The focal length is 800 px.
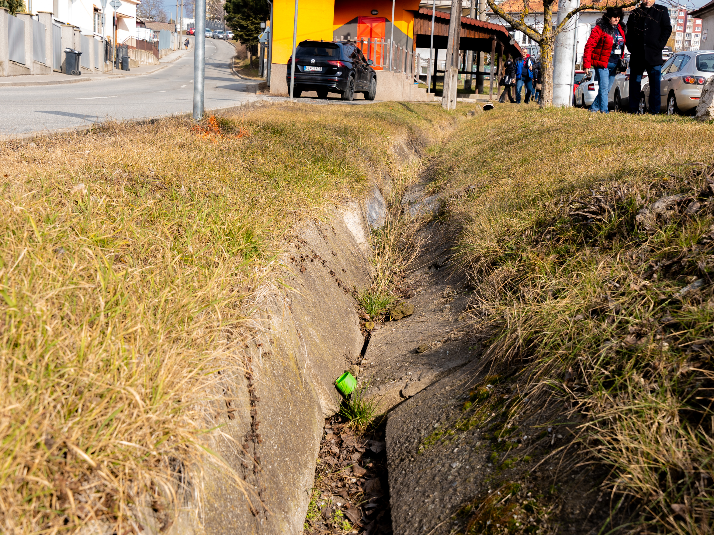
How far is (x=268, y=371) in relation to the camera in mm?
3403

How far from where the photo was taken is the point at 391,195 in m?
8.95

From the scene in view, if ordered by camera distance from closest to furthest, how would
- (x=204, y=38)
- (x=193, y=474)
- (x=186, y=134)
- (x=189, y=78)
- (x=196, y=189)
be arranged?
(x=193, y=474) → (x=196, y=189) → (x=186, y=134) → (x=204, y=38) → (x=189, y=78)

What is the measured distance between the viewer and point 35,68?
103 feet

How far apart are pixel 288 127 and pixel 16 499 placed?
7.53m

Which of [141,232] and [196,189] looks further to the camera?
[196,189]

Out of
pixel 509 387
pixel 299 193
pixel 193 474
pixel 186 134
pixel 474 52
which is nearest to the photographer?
pixel 193 474

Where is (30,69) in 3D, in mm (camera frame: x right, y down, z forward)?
(-12321, -7481, 30535)

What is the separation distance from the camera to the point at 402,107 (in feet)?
60.7

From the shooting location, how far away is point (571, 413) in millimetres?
3016

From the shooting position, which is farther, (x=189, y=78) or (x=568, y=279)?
(x=189, y=78)

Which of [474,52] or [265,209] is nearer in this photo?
[265,209]

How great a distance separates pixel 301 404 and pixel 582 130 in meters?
6.25

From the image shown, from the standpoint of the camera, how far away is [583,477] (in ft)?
9.00

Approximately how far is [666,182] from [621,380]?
1.94 m

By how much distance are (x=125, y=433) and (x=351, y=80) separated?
20.9 m

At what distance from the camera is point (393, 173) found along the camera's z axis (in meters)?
9.87

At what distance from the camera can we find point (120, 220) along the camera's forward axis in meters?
3.76

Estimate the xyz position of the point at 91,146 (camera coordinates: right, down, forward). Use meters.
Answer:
(-1.91, -0.87, 5.80)

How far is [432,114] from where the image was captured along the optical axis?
18955 mm

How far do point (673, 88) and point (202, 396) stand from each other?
13.7 metres

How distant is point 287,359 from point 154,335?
102cm

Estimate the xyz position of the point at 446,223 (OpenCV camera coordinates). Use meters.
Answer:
(0.77, -0.38, 6.88)
